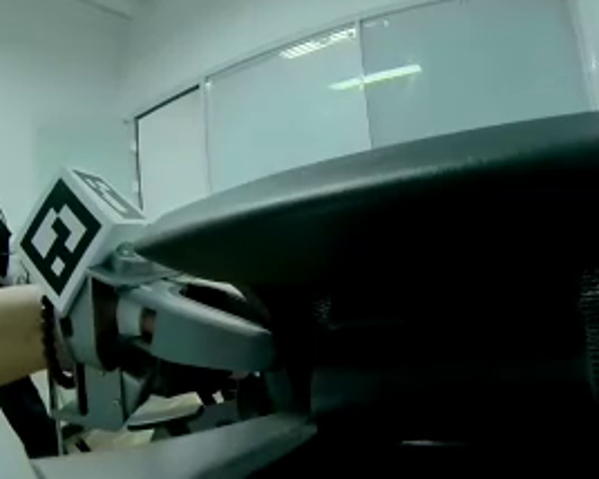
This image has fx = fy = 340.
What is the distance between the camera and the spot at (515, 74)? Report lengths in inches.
55.8 inches.
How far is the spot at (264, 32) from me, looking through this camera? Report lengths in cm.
230.0 centimeters.
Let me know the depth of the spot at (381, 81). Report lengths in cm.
185.1 centimeters.
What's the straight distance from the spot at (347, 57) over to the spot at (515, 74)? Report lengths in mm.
1015 millimeters.
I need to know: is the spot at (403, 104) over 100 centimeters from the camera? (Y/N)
Y.
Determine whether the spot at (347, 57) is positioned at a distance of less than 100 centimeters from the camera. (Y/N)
N.
